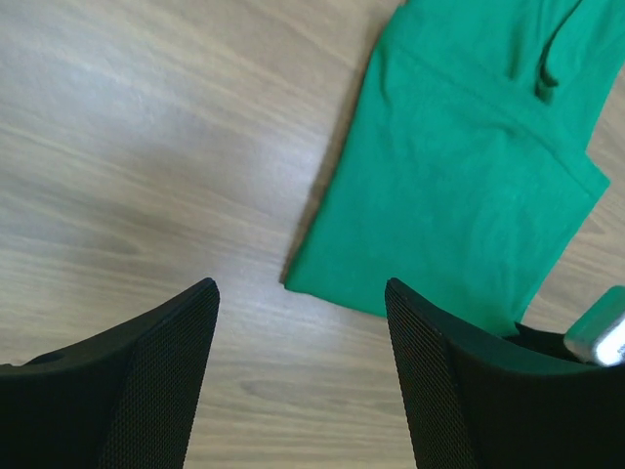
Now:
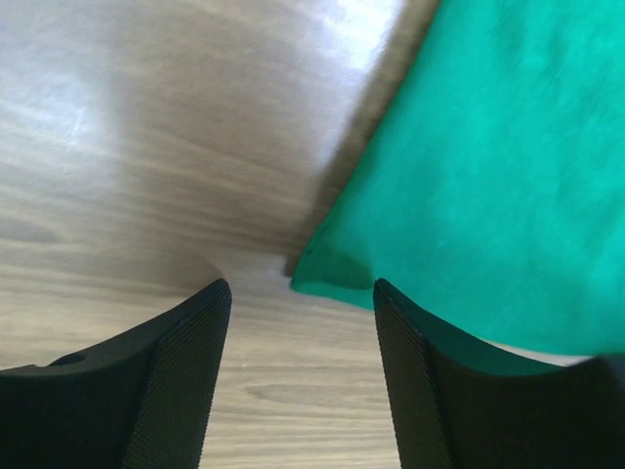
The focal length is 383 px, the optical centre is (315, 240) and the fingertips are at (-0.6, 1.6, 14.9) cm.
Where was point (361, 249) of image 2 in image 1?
[323, 262]
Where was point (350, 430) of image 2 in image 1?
[319, 434]
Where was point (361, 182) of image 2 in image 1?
[319, 222]
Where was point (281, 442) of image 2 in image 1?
[265, 444]
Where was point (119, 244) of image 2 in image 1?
[172, 257]
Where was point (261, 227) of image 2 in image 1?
[261, 249]
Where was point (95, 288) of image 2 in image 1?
[152, 289]
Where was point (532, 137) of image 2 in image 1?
[410, 190]
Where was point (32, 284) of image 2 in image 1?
[112, 284]
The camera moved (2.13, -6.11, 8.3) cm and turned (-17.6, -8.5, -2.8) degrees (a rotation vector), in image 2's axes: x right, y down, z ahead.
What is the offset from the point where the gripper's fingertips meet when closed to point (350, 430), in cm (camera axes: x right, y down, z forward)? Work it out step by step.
Match in image 1: (319, 434)
Lens distortion: small
With the camera's turn undone = (319, 434) rotated by (17.6, 8.5, 2.8) degrees = (368, 305)
Disparity in y = 305 - 430 = -125 px
Pixels from centre = 305 - 240 = 65 px
Depth = (focal length * move down - pixels from centre * move ahead) / disparity = (383 * (-6.11) - 65 * 8.3) / (-125) = (-2340.13 - 539.5) / (-125) = -2879.63 / (-125) = 23.0 cm
Right of the camera = (x - centre x) * depth / focal length = (350 - 315) * 23.0 / 383 = 2.1 cm
Down from the camera = (y - centre y) * depth / focal length = (430 - 240) * 23.0 / 383 = 11.4 cm
From the fingertips = (right, down, depth) - fingertips = (2.1, 11.4, 23.0) - (-0.6, 1.6, 14.9) = (2.7, 9.8, 8.1) cm
Between the fingers? no
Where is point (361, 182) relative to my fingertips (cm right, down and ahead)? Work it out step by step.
Match in image 1: (319, 222)
Lens distortion: small
With the camera's turn undone = (319, 222) rotated by (17.6, 8.5, 2.8) degrees = (383, 99)
Disparity in y = 99 - 182 = -83 px
Pixels from centre = 99 - 240 = -141 px
Depth = (focal length * move down - pixels from centre * move ahead) / disparity = (383 * (-6.11) - (-141) * 8.3) / (-83) = (-2340.13 - (-1170.3)) / (-83) = -1169.83 / (-83) = 14.1 cm
Right of the camera = (x - centre x) * depth / focal length = (361 - 315) * 14.1 / 383 = 1.7 cm
Down from the camera = (y - centre y) * depth / focal length = (182 - 240) * 14.1 / 383 = -2.1 cm
From the fingertips = (right, down, depth) - fingertips = (1.7, -2.1, 14.1) - (-0.6, 1.6, 14.9) = (2.3, -3.7, -0.8) cm
Between the fingers? no
